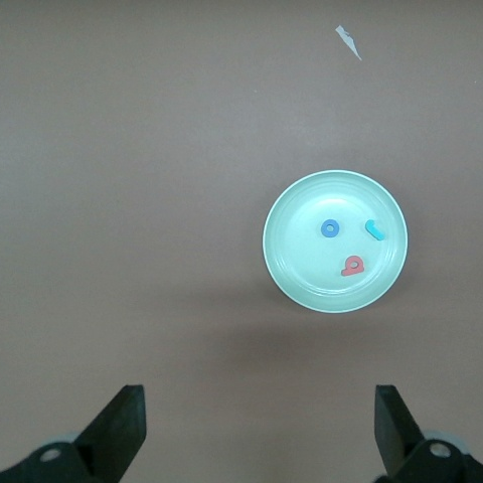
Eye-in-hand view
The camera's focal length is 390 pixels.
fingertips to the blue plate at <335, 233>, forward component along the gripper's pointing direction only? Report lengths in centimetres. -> Approx. 39.1 centimetres
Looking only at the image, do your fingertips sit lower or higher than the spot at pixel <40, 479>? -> Higher
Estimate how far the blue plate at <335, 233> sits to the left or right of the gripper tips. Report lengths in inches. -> Right: 3.1 inches
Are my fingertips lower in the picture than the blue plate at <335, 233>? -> Yes
